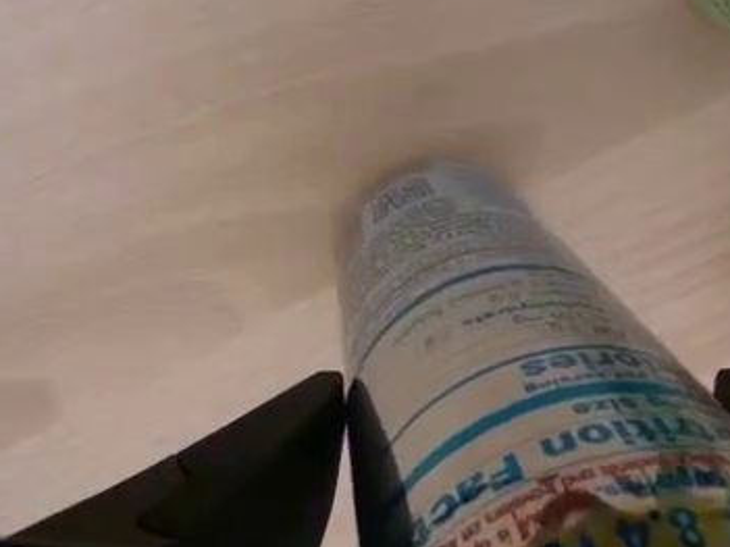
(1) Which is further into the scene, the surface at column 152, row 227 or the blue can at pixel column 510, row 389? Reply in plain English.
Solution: Ranking the surface at column 152, row 227 and the blue can at pixel column 510, row 389 by depth, the farther comes out as the surface at column 152, row 227.
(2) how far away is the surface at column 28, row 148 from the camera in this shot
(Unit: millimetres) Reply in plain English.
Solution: The surface at column 28, row 148 lies at roughly 163 millimetres from the camera.
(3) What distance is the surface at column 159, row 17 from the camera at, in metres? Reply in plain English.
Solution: The distance between the lens and the surface at column 159, row 17 is 0.16 metres.
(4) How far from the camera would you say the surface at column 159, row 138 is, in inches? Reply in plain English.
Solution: The surface at column 159, row 138 appears at a camera distance of 6 inches.
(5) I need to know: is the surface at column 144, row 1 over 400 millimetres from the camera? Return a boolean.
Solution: False
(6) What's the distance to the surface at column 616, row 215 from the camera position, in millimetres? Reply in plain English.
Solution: From the lens, the surface at column 616, row 215 is about 182 millimetres away.
